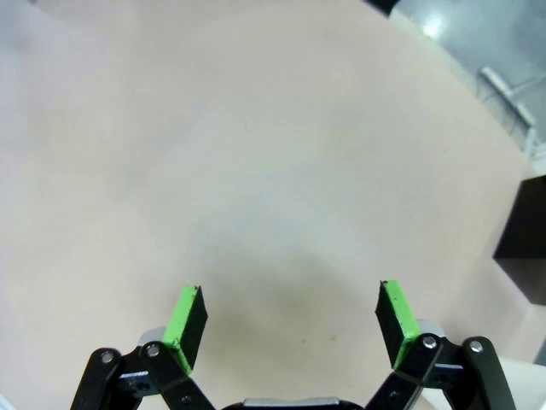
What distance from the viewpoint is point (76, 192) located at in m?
0.236

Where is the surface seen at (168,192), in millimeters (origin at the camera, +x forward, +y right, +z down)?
(246, -86, -16)

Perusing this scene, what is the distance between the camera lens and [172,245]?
0.796ft

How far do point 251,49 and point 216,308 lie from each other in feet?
0.767

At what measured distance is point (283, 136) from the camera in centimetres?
26.2

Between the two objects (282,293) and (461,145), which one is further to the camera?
(461,145)

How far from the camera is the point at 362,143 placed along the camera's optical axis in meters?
0.270

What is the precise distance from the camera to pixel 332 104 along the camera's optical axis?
0.885 feet

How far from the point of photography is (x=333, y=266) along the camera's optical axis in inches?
10.09

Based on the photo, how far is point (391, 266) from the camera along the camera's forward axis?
263 mm

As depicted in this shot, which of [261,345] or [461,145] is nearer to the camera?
[261,345]

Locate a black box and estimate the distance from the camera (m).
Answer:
[525, 240], 0.244 m

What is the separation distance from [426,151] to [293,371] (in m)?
0.241

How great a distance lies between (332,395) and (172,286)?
17.1cm

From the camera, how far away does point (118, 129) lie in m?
0.245

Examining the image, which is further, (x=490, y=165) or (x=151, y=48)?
(x=490, y=165)

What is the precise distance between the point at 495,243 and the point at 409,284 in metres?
0.125

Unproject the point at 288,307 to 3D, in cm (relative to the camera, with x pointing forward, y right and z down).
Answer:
(24.9, 1.3, 7.9)
